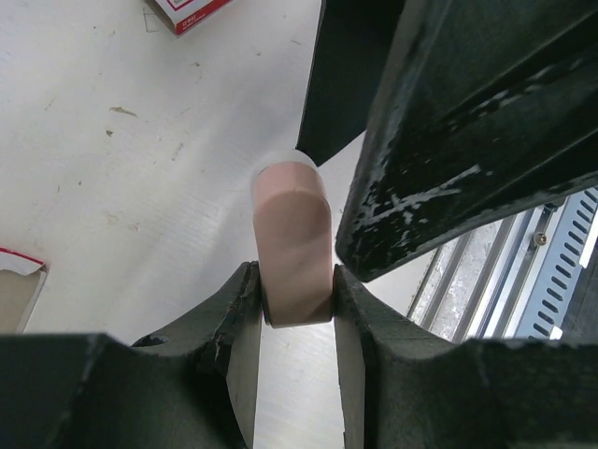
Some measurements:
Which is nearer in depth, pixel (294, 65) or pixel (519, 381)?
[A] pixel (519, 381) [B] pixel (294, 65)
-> A
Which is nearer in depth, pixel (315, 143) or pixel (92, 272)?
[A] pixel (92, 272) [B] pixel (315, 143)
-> B
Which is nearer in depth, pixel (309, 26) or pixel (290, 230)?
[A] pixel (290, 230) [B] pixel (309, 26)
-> A
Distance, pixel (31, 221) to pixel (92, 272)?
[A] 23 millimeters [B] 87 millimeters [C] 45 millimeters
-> C
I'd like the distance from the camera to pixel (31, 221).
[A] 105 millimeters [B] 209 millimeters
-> B
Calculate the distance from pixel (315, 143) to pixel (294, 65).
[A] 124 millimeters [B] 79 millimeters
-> A
